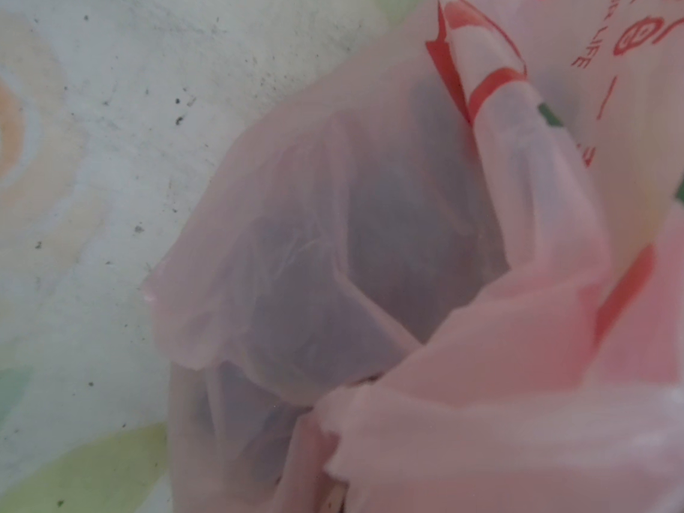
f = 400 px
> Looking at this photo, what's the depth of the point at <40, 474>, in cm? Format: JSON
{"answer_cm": 12.6}
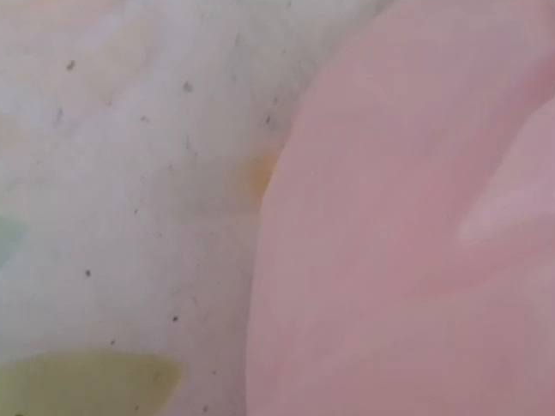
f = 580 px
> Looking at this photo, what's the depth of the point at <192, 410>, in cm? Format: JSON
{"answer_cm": 12.9}
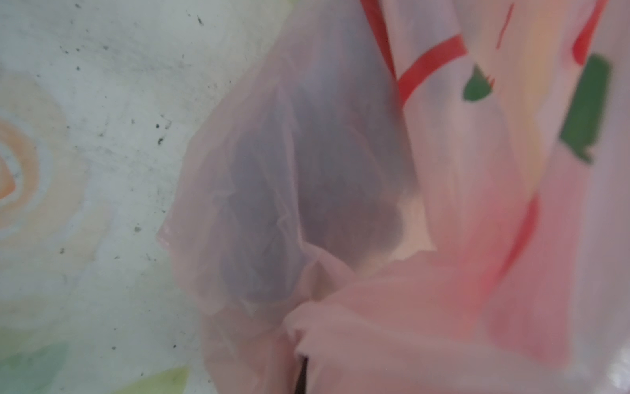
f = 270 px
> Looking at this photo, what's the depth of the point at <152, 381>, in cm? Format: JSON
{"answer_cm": 11.4}
